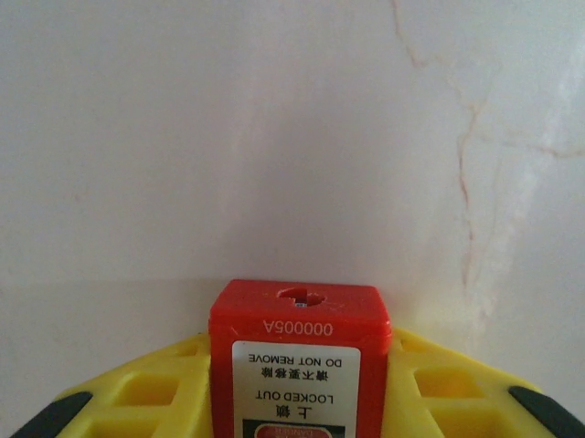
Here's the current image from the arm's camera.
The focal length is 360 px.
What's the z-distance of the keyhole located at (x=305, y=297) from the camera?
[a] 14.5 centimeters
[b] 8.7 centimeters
[b]
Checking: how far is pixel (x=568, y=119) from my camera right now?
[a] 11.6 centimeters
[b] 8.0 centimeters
[b]
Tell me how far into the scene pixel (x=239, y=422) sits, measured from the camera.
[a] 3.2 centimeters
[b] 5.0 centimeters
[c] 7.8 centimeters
[c]
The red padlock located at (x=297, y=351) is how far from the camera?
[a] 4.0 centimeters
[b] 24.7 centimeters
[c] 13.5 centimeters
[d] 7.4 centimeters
[d]
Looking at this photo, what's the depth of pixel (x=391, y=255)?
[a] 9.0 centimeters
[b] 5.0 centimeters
[a]
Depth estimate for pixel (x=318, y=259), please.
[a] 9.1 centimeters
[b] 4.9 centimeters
[a]
